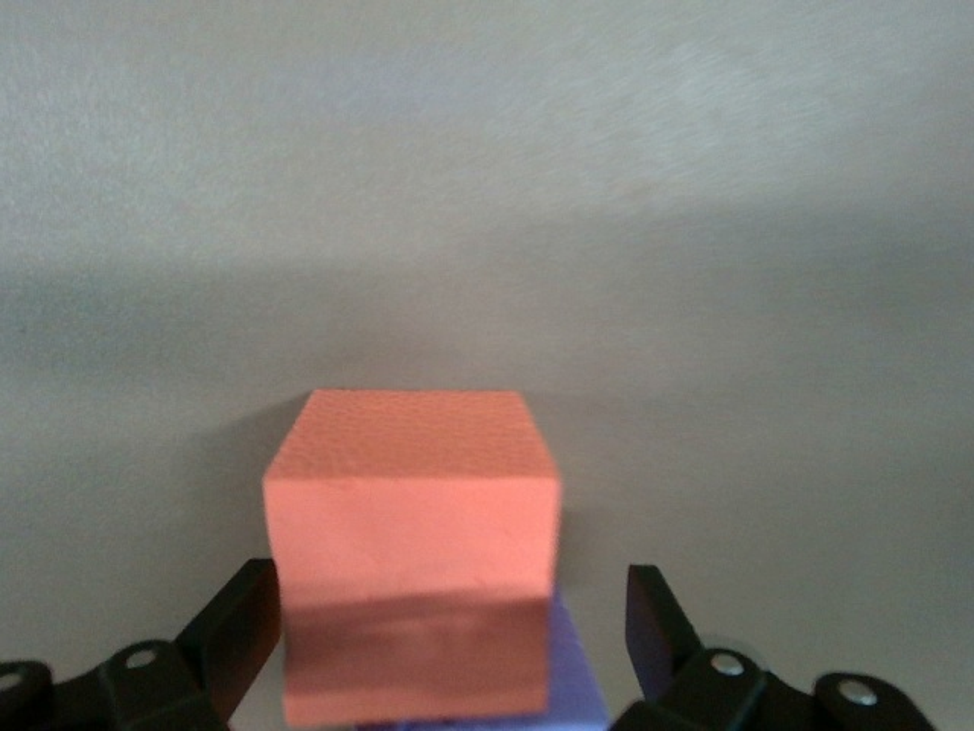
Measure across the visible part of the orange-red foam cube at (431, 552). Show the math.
Actual size: about 5.7 cm
Endpoints: (274, 561), (555, 546)
Apparent size = sqrt((555 - 274)^2 + (561 - 546)^2) = 281 px
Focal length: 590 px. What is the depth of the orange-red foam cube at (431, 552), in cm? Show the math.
Depth = focal length * actual size / apparent size = 590 * 5.7 / 281 = 12.0 cm
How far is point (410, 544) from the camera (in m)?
0.12
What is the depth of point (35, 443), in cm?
16.4
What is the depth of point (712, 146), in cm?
16.2
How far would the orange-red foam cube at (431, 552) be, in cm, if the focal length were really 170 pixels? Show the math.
Depth = focal length * actual size / apparent size = 170 * 5.7 / 281 = 3.4 cm
